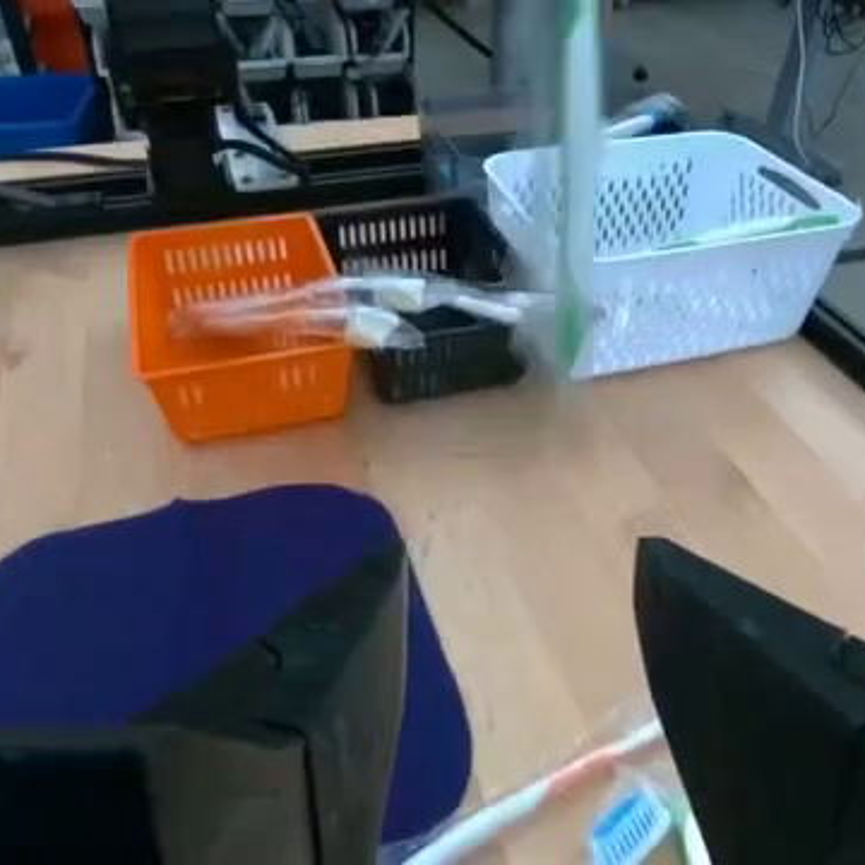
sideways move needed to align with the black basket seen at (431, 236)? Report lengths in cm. left by 2.0
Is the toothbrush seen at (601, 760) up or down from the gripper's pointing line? down
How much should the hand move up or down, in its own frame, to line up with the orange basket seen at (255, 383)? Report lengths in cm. down by 5.6
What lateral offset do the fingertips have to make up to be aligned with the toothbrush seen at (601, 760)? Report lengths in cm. right by 4.8
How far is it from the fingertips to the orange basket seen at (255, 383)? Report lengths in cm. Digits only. 30.1
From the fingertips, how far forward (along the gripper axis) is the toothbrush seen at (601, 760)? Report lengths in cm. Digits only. 13.0
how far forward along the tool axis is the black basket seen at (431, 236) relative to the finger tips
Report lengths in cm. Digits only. 44.5
